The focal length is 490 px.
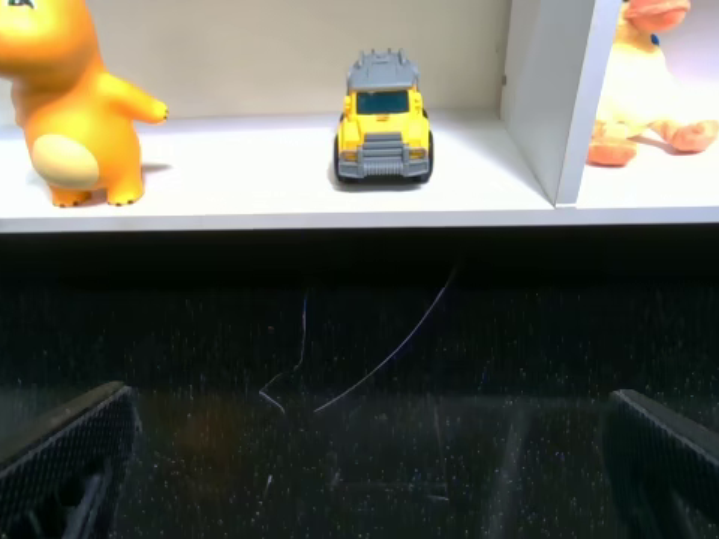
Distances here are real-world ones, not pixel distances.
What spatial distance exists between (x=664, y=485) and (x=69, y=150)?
0.329 meters

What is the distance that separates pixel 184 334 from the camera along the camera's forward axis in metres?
0.349

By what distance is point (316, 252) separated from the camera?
44.0 cm

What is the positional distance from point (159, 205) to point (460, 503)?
0.257m

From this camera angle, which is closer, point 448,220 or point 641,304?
point 448,220

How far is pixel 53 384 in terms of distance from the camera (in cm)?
31.0

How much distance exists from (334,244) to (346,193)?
0.127 m

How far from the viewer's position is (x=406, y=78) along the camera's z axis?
0.315m

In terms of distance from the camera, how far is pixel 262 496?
24.2cm

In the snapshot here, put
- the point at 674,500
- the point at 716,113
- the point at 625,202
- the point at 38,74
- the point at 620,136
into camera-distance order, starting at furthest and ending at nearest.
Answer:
the point at 716,113, the point at 620,136, the point at 625,202, the point at 38,74, the point at 674,500

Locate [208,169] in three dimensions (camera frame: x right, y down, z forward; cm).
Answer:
(-11.7, -7.7, 37.0)

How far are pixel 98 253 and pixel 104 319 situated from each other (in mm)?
111

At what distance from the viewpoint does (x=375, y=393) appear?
0.985ft

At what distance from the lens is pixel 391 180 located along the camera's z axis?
1.119 feet

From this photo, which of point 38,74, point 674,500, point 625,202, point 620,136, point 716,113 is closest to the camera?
point 674,500

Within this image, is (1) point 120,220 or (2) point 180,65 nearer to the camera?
(1) point 120,220

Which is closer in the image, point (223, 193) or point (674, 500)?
point (674, 500)

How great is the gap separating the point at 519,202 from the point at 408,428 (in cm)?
15.5

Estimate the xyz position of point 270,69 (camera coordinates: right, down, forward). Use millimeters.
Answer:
(-85, -190, 456)

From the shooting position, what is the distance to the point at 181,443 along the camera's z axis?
0.269 m

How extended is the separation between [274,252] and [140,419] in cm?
19.8

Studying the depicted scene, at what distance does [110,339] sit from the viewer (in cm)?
34.6

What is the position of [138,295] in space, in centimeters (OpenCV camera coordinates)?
(-18.2, 2.2, 39.1)
